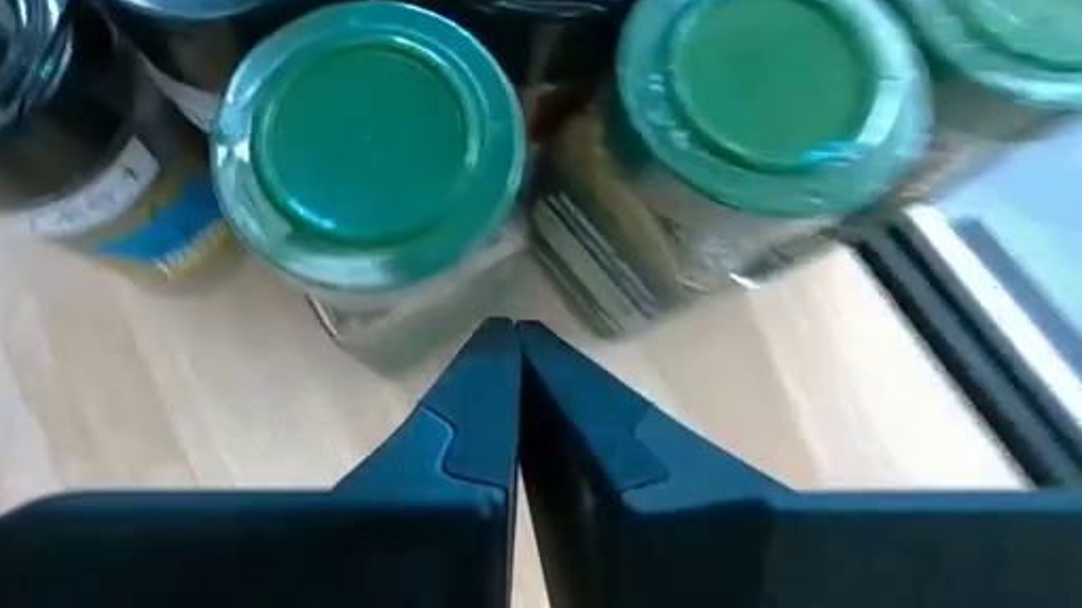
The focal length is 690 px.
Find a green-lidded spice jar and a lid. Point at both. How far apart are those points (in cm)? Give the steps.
Green-lidded spice jar: at (761, 134), depth ≈ 9.6 cm
Lid: at (369, 121), depth ≈ 9.5 cm
Offset across the image ≈ 5.5 cm
Depth offset = 9.6 − 9.5 = 0.1 cm
Straight-line distance = √(offset across the image² + depth offset²) = √(5.5² + 0.1²) = 5.5 cm
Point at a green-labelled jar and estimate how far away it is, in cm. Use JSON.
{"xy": [1015, 28], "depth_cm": 10.0}
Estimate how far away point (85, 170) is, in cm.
12.3
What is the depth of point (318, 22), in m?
0.098
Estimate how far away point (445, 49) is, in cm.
9.7
